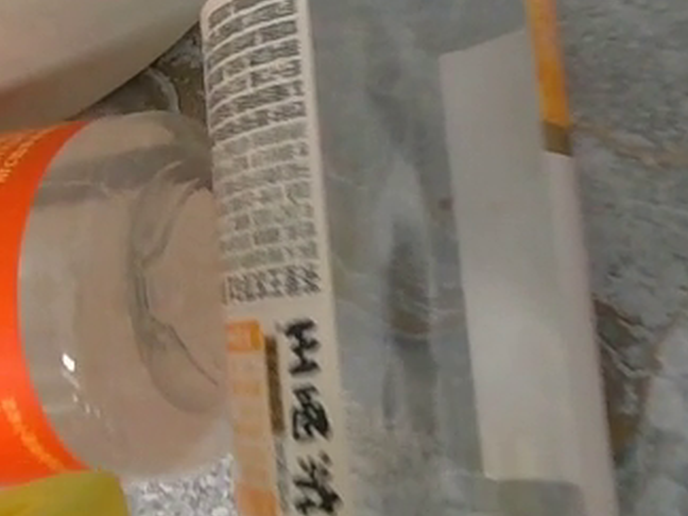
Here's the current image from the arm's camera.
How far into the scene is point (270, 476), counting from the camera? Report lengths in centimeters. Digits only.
11.5
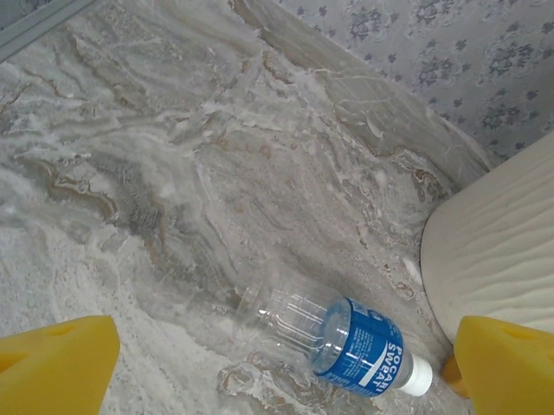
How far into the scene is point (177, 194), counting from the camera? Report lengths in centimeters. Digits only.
30.2
